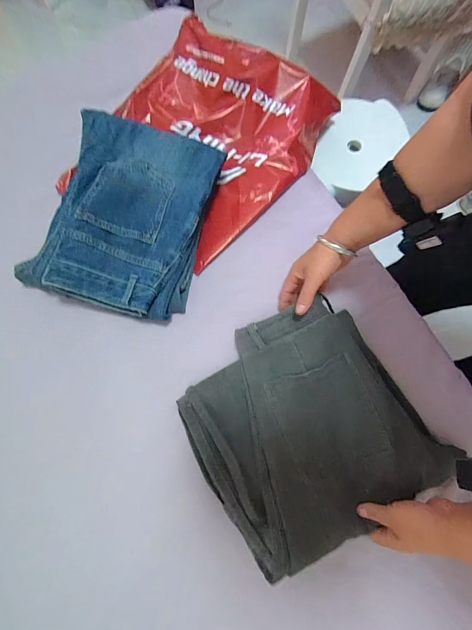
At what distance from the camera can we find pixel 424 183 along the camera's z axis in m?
0.335

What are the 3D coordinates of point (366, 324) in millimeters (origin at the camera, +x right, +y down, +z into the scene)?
(229, 16, 523)

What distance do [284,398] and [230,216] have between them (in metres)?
0.345

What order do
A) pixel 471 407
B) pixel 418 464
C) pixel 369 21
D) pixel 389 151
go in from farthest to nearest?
pixel 369 21, pixel 389 151, pixel 471 407, pixel 418 464

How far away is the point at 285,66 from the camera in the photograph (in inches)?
22.33

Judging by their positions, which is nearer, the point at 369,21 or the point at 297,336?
the point at 297,336

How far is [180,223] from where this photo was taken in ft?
1.646

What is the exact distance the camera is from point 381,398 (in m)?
0.466

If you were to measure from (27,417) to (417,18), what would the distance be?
1.664 metres

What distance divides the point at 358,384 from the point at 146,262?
388 millimetres

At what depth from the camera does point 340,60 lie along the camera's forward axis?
1.352 meters

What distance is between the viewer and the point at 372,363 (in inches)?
19.49

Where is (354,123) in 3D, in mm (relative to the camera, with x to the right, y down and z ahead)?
(264, -425, 665)

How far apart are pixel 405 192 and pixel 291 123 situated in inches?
12.92

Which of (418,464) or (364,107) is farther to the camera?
(364,107)

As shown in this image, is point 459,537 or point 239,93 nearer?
point 459,537

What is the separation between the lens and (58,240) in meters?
0.486

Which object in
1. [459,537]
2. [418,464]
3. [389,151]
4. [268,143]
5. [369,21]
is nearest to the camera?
[459,537]

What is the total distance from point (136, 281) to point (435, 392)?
1.734 feet

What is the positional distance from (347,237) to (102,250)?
0.378 meters

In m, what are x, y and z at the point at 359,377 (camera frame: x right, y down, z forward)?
(0.192, 0.098, 0.467)

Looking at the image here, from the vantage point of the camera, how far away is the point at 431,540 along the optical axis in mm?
350

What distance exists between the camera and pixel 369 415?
458mm
